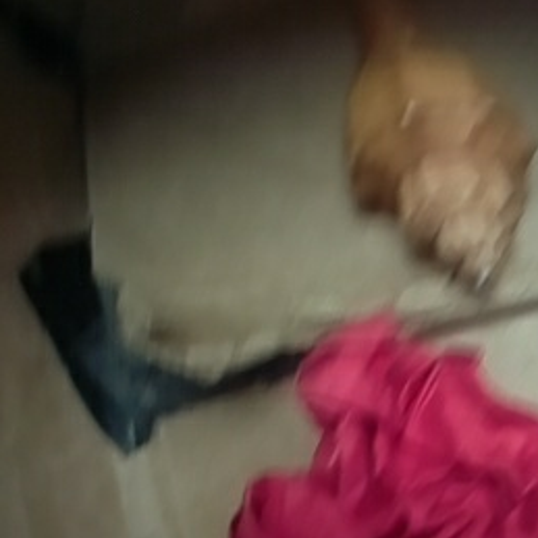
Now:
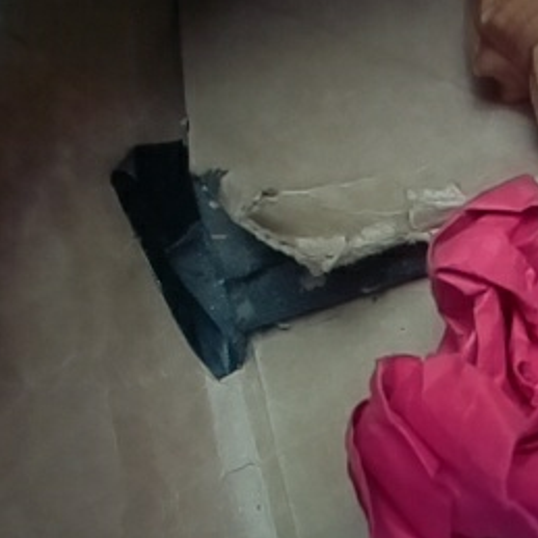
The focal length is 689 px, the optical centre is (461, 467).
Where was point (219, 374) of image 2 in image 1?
[126, 453]
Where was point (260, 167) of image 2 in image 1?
[159, 269]
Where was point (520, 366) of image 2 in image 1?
[381, 473]
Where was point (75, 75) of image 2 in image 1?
out of view
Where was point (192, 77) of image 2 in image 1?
[96, 174]
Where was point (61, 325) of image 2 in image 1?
out of view
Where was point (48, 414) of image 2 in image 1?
out of view
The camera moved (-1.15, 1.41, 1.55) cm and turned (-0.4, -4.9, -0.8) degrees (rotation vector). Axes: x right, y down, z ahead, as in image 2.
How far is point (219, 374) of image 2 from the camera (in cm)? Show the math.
Same point in image 1: (126, 453)
Lens distortion: too large to triangulate
Depth ≈ 14.2 cm
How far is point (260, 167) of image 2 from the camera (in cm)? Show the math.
Same point in image 1: (159, 269)
Lens distortion: too large to triangulate
Depth ≈ 13.4 cm
